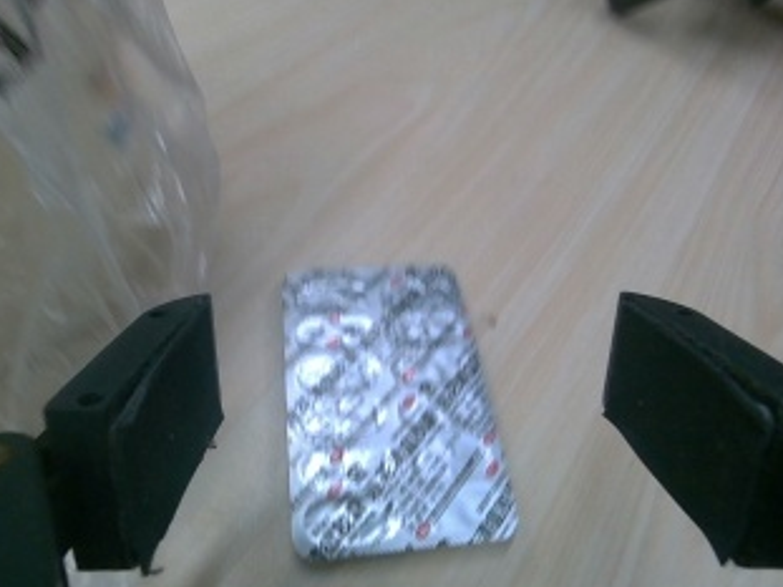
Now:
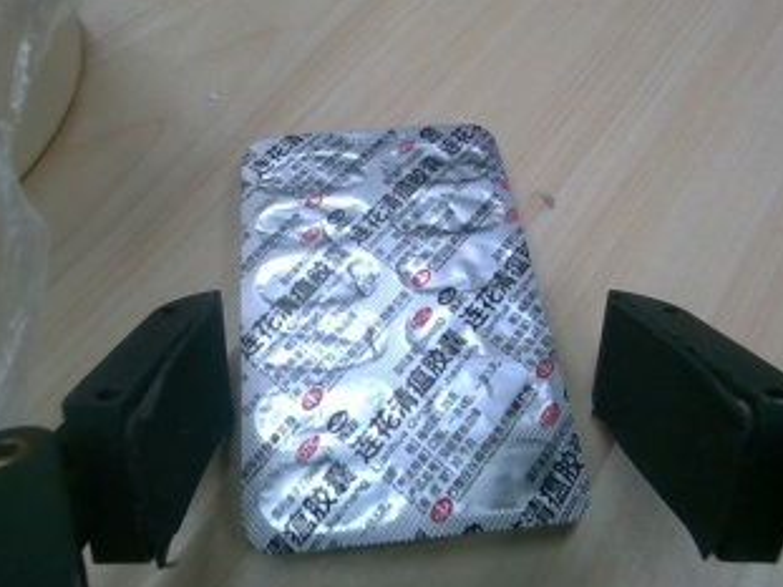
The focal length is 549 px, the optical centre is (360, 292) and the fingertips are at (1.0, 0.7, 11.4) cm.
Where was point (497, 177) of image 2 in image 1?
[457, 305]
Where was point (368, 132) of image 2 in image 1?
[369, 267]
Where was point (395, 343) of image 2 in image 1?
[390, 420]
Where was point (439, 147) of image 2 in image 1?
[419, 281]
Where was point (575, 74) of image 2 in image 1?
[511, 229]
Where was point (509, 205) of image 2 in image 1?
[466, 325]
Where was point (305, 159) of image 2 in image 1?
[328, 291]
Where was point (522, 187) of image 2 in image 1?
[474, 312]
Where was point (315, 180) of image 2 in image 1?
[335, 306]
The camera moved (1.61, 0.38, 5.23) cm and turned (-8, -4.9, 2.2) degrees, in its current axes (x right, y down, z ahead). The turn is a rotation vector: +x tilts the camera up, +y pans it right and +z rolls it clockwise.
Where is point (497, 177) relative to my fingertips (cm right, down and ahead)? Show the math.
Match in image 1: (457, 305)
Lens distortion: small
Without the rotation = (457, 305) rotated by (8, 4.9, -2.2) degrees = (506, 223)
Disparity in y = 223 - 177 = 46 px
Pixels from centre = 223 - 292 = -69 px
Depth = (focal length × move down - pixels from centre × move ahead) / disparity = (549 × 0.38 - (-69) × 5.23) / 46 = (208.62 - (-360.87)) / 46 = 569.49 / 46 = 12.4 cm
Right of the camera = (x - centre x) × depth / focal length = (497 - 360) × 12.4 / 549 = 3.1 cm
Down from the camera = (y - centre y) × depth / focal length = (177 - 292) × 12.4 / 549 = -2.6 cm
Offset = (right, down, depth) - fingertips = (3.1, -2.6, 12.4) - (1.0, 0.7, 11.4) = (2.1, -3.3, 1.0) cm
If I closed now, would that point be between the fingertips? no
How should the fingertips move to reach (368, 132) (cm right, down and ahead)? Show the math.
Match in image 1: (369, 267)
Lens distortion: small
Without the rotation = (369, 267) rotated by (8, 4.9, -2.2) degrees = (414, 188)
Disparity in y = 188 - 132 = 56 px
Pixels from centre = 188 - 292 = -104 px
Depth = (focal length × move down - pixels from centre × move ahead) / disparity = (549 × 0.38 - (-104) × 5.23) / 56 = (208.62 - (-543.92)) / 56 = 752.54 / 56 = 13.4 cm
Right of the camera = (x - centre x) × depth / focal length = (368 - 360) × 13.4 / 549 = 0.2 cm
Down from the camera = (y - centre y) × depth / focal length = (132 - 292) × 13.4 / 549 = -3.9 cm
Offset = (right, down, depth) - fingertips = (0.2, -3.9, 13.4) - (1.0, 0.7, 11.4) = (-0.8, -4.6, 2.0) cm
If I closed now, would that point be between the fingertips? no
